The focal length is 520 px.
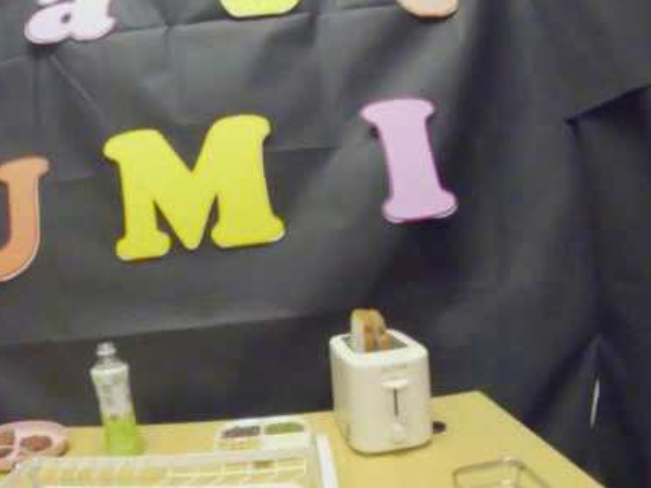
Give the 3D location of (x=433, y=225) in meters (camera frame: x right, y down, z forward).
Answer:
(0.231, -0.049, 1.097)

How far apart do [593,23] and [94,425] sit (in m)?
1.433

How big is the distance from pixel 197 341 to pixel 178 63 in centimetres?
69.7

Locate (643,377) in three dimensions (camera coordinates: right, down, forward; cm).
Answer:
(65.0, 27.3, 86.7)

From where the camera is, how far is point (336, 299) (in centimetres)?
104.6

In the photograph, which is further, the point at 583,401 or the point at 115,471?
the point at 583,401

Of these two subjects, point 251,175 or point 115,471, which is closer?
point 115,471

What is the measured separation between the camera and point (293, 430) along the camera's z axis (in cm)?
80.3

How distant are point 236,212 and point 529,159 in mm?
668

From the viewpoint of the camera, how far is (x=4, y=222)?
0.958 metres

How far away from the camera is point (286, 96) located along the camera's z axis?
43.13 inches

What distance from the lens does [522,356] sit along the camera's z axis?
1072 millimetres

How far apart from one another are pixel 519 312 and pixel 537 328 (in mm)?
60

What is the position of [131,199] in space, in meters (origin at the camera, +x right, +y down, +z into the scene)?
(-0.394, -0.113, 1.021)

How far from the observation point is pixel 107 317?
979mm

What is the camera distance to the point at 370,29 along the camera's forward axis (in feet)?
3.671

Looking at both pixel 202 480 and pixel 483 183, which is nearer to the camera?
pixel 202 480

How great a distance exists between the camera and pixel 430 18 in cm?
114.9

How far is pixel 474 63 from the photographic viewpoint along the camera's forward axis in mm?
1117

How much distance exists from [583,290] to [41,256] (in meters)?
1.186

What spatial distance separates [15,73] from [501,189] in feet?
3.760
